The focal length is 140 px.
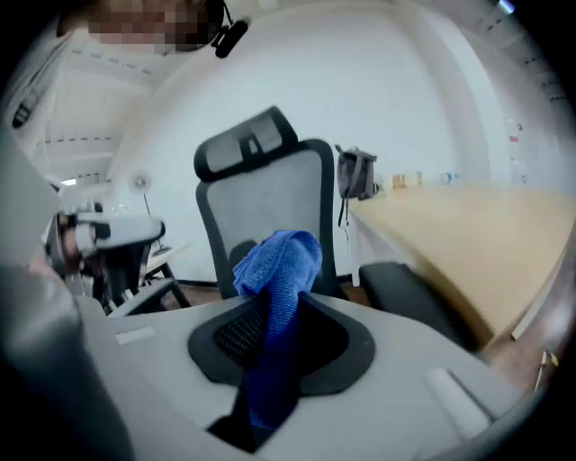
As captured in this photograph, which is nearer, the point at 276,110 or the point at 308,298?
the point at 308,298

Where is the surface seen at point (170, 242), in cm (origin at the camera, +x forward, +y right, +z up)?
(133.4, -143.5, -18.5)

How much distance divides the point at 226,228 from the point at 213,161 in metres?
0.222

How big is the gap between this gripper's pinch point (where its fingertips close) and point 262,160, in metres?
0.363

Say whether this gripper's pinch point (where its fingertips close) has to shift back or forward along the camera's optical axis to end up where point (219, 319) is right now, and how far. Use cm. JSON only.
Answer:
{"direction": "back", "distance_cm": 4.8}

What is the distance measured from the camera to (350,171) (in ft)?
2.132

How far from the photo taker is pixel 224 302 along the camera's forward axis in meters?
0.077

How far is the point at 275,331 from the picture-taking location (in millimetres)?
83

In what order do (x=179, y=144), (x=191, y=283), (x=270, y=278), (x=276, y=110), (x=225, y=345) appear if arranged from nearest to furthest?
(x=225, y=345) < (x=270, y=278) < (x=276, y=110) < (x=179, y=144) < (x=191, y=283)

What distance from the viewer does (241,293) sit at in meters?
0.097

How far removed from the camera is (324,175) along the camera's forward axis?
0.340 meters

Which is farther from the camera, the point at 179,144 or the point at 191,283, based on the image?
the point at 191,283

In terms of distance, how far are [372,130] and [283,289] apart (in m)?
1.050

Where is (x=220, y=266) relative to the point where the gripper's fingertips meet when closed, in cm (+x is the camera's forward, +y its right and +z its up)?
(33.0, -23.5, -8.6)

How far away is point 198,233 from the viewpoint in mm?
1200

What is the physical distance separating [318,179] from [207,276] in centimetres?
153.6

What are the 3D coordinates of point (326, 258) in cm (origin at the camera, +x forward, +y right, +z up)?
(36.9, 10.4, -8.8)

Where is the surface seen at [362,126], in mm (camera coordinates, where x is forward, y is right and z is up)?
(697, 471, 652)

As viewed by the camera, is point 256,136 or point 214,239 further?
point 214,239

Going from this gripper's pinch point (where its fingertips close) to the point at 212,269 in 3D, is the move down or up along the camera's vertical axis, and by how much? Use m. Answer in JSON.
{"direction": "down", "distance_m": 0.386}

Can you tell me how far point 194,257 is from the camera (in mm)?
1294

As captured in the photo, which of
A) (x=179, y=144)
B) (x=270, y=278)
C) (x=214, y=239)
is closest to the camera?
(x=270, y=278)

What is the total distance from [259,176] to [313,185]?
0.160 m

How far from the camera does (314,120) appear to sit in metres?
0.753

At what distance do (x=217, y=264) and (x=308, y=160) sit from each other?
44.4cm

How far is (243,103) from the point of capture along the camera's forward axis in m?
0.795

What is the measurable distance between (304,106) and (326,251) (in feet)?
3.120
